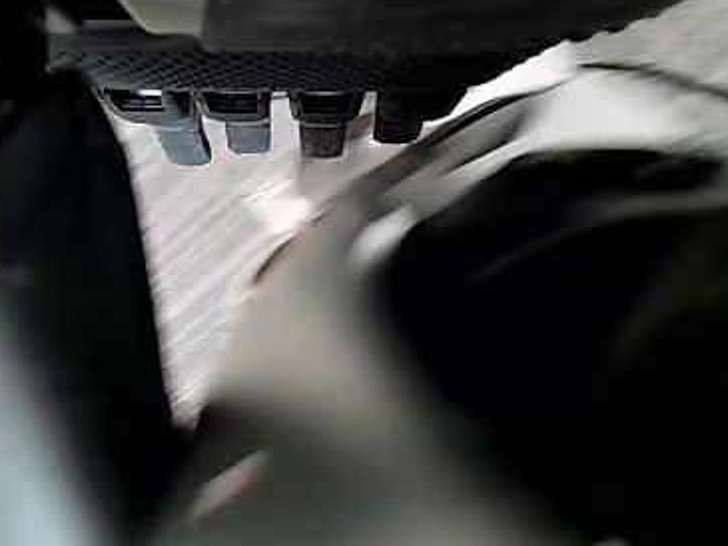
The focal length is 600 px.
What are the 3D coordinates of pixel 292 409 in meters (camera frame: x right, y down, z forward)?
(-0.009, 0.018, 0.077)

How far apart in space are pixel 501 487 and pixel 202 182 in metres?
0.61

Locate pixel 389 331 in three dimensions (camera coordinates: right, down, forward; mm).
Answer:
(4, 8, 84)

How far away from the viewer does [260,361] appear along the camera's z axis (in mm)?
86

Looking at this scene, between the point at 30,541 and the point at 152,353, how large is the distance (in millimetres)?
20

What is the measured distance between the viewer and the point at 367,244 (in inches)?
4.11

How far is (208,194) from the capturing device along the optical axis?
64.1 centimetres

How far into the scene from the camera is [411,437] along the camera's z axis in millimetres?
69

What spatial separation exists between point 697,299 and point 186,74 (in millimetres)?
68

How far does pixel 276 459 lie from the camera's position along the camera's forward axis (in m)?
0.07

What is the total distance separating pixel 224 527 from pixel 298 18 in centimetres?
5.3

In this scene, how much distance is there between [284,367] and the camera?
84mm

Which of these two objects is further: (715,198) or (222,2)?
(715,198)

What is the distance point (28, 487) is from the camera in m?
0.05

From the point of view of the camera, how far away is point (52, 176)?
0.05 metres

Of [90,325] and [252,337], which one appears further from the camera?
[252,337]

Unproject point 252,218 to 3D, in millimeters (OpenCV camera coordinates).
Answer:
(-122, -61, 651)

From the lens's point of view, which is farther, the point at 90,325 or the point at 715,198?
the point at 715,198

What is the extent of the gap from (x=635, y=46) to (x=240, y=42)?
683 millimetres

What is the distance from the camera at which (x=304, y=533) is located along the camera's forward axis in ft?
0.21
